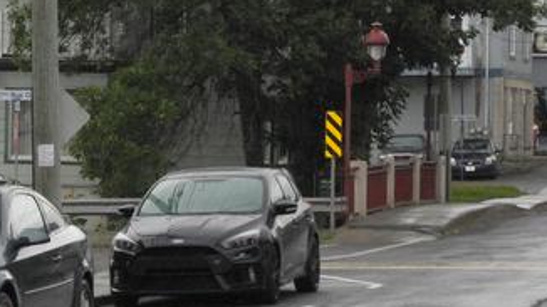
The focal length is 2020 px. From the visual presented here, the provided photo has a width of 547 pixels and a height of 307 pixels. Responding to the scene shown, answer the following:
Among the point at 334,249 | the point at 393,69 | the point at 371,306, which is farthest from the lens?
the point at 393,69

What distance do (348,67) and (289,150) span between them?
859 cm

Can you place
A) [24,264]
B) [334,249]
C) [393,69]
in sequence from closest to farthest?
1. [24,264]
2. [334,249]
3. [393,69]

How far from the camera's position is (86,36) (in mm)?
45168

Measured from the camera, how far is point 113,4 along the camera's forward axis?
4387 centimetres

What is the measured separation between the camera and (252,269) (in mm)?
24014

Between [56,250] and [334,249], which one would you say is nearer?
[56,250]

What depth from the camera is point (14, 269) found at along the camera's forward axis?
16.5 metres

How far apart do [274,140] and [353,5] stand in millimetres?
3985

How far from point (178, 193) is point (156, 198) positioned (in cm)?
30

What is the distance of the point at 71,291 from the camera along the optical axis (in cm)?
1791

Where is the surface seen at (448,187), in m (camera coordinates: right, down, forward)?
(4.53, 0.87, 52.26)

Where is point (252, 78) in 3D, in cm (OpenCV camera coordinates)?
(-48, -173, 4635)

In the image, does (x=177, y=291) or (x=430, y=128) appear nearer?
(x=177, y=291)

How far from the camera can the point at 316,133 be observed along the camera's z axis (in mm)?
49903

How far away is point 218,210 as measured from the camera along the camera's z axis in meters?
25.0

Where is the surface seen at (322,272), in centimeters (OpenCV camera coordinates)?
(76, 183, 3110)

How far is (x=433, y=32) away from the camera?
49382 millimetres

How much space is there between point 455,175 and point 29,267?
51.4 metres

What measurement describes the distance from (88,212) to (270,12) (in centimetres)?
749

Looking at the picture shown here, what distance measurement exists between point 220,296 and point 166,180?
1721 millimetres

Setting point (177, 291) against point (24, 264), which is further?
point (177, 291)

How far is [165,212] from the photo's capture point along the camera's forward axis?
25.1m
